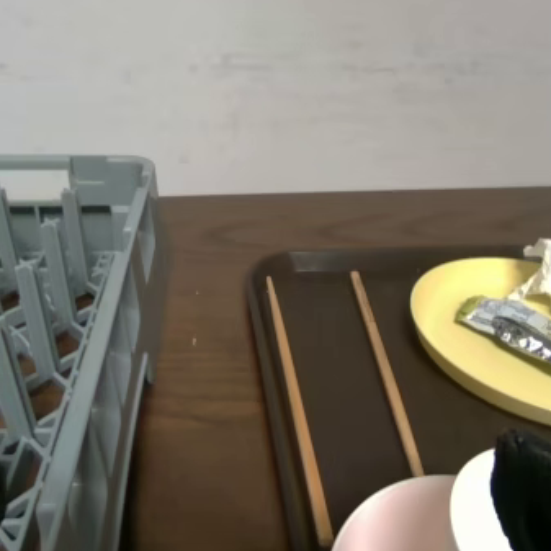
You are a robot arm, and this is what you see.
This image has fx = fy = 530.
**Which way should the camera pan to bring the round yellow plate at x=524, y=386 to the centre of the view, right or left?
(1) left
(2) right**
2

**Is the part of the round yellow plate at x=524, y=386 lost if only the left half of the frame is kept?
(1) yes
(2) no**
1

